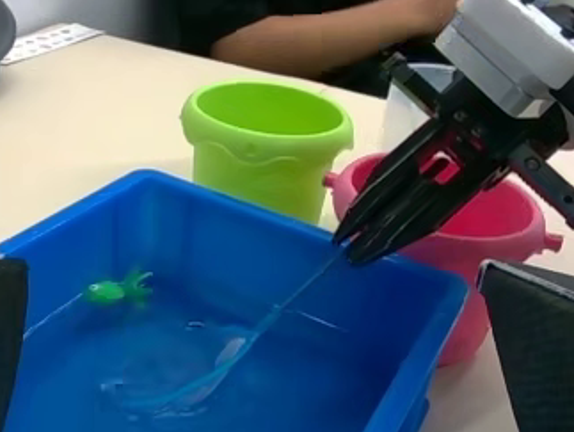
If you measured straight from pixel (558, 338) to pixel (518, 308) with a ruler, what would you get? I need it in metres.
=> 0.011 m
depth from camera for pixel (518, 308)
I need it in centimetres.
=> 9.1 cm
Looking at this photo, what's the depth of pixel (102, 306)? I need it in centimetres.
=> 38.7 cm
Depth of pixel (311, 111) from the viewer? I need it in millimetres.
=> 519 mm
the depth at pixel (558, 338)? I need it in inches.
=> 3.2 in
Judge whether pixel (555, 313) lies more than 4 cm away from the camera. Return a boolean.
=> true
